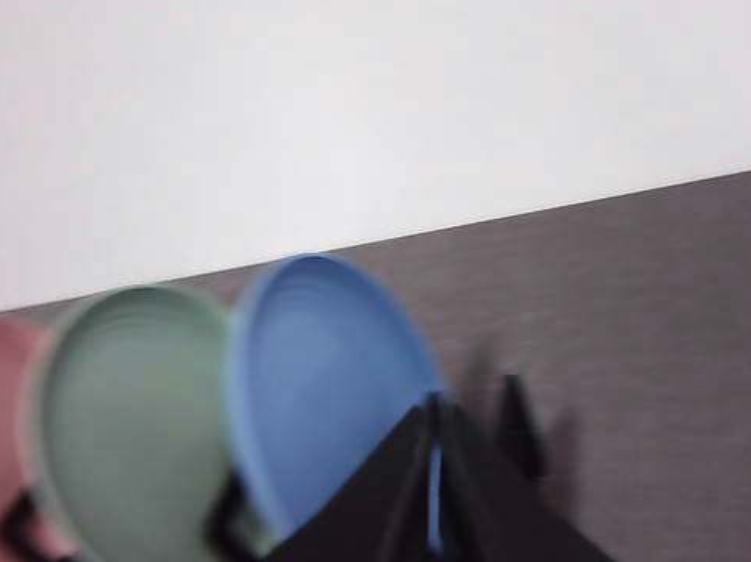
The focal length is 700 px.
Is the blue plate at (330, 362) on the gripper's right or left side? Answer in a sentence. The answer is left.
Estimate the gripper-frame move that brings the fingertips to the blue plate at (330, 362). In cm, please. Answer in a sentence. Move the gripper 6.1cm left, 14.0cm down and 27.0cm forward.
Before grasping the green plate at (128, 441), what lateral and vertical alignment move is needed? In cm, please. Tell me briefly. 18.2cm left and 18.4cm down, then it's aligned.
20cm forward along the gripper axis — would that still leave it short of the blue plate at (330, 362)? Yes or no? Yes
